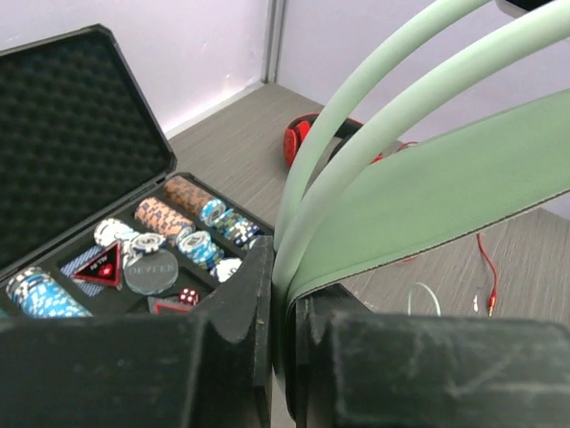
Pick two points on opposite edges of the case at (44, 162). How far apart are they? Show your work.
Actual size: about 27.9 cm
Opposite edges: (23, 46), (69, 293)
Size in pixels = sqrt((69 - 23)^2 + (293 - 46)^2) = 251 px
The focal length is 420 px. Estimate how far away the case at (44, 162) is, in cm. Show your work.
Depth = focal length * actual size / size in pixels = 420 * 27.9 / 251 = 46.7 cm
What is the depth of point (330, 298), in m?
0.09
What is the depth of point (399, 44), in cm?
10.8
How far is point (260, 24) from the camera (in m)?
0.85
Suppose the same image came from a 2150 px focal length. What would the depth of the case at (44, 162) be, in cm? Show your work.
Depth = focal length * actual size / size in pixels = 2150 * 27.9 / 251 = 239.0 cm
